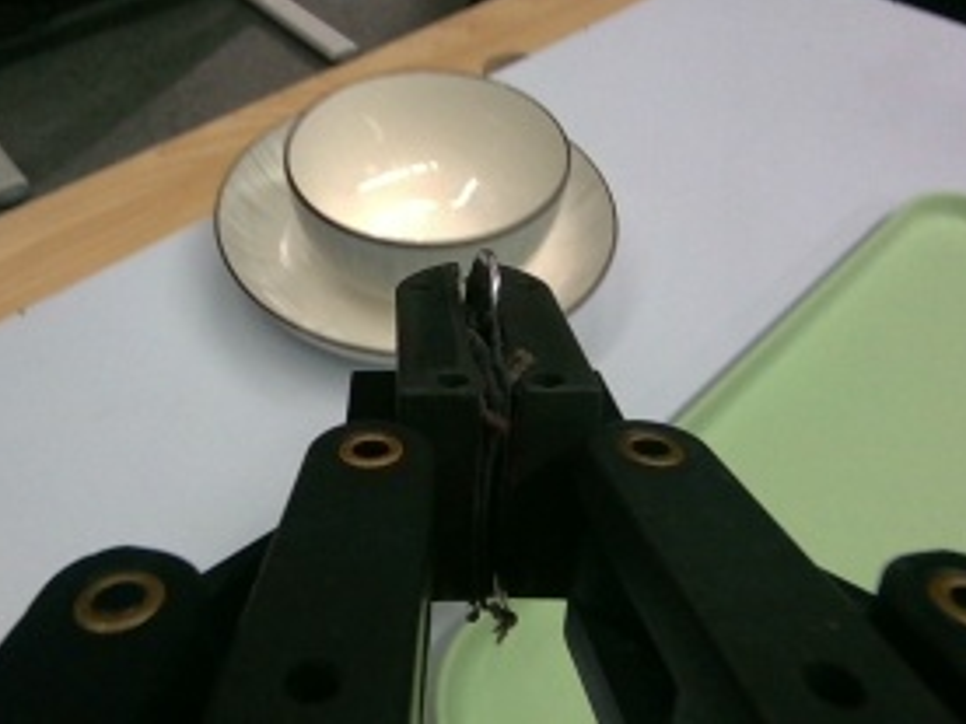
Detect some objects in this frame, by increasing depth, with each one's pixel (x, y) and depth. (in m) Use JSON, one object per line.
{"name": "white bowl", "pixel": [390, 176], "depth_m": 0.349}
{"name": "white saucer", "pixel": [260, 239], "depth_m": 0.352}

